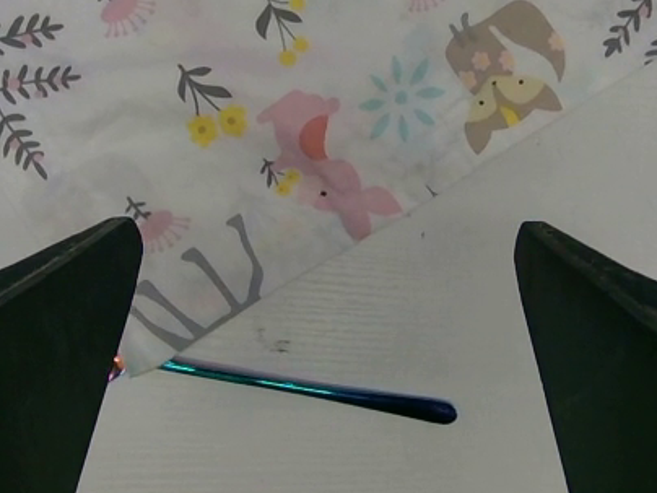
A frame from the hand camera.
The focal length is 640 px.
Prompt: To line up with the iridescent spoon at [435, 410], should the gripper head left or head right? Answer in JSON.
Response: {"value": "right"}

Prompt: In the frame, is the iridescent spoon at [435, 410] to the right or to the left of the cloth at [236, 4]? Answer in JSON.
Response: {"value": "right"}

Prompt: Ignoring left and right, is the iridescent spoon at [435, 410] up or down from the cloth at [236, 4] in the picture? Answer in JSON.
Response: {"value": "down"}

